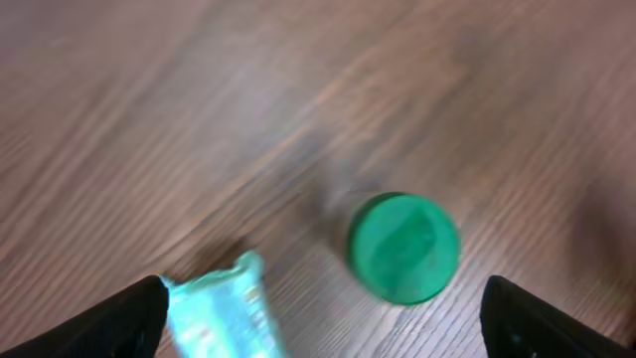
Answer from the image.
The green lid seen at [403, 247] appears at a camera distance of 189 mm.
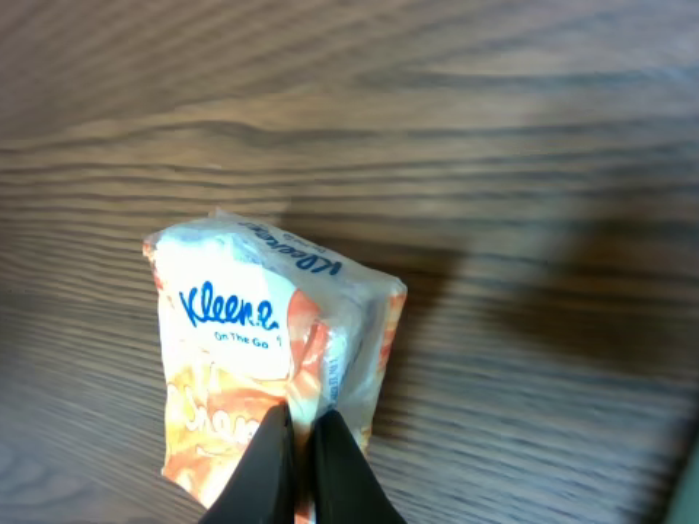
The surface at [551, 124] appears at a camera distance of 109 mm.
